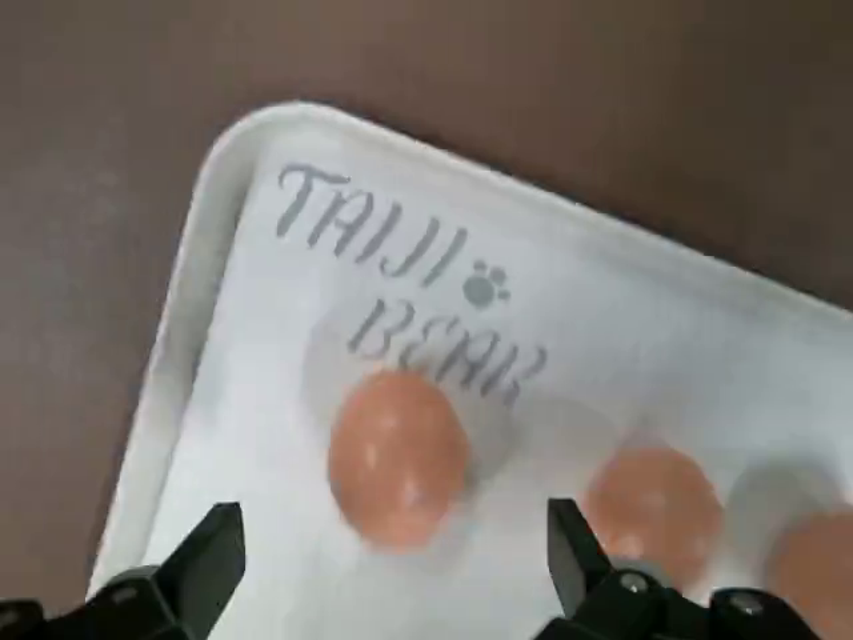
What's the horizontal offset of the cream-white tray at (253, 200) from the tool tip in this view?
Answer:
Best guess: 0.049 meters to the left.
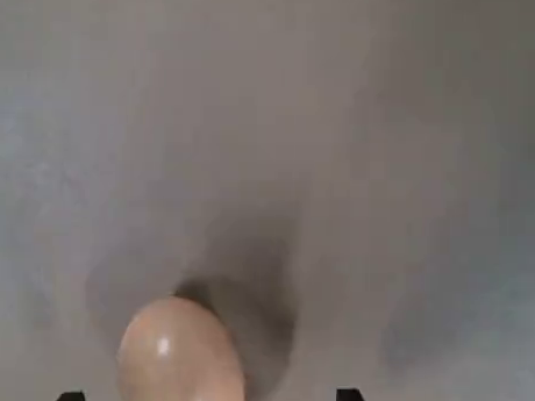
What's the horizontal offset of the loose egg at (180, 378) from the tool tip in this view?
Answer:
Best guess: 0.011 meters to the left.
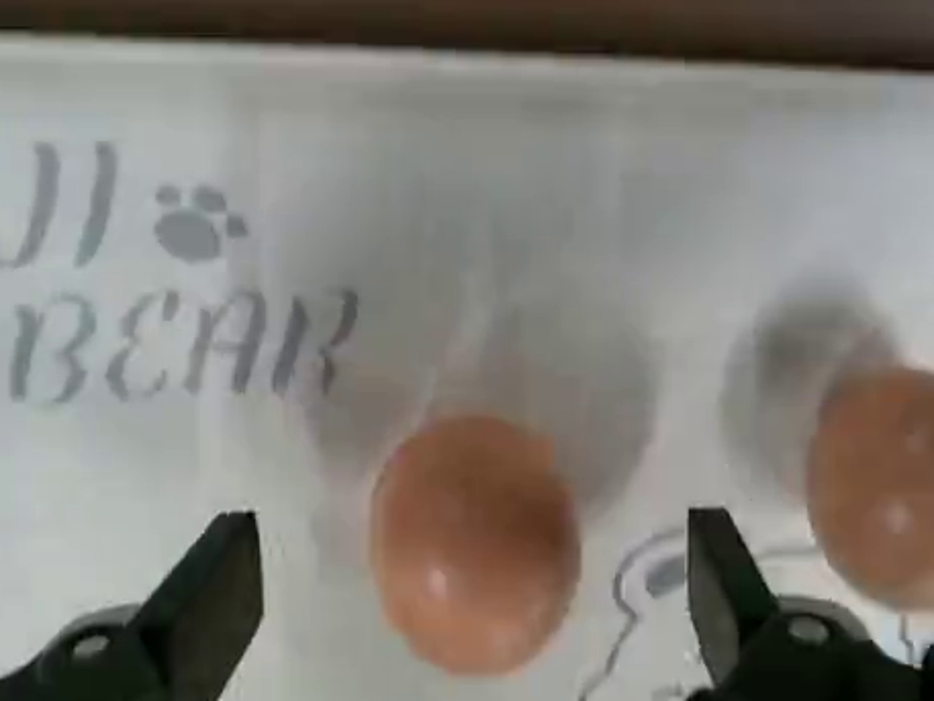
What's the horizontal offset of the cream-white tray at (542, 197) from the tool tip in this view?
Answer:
Best guess: 0.012 meters to the right.
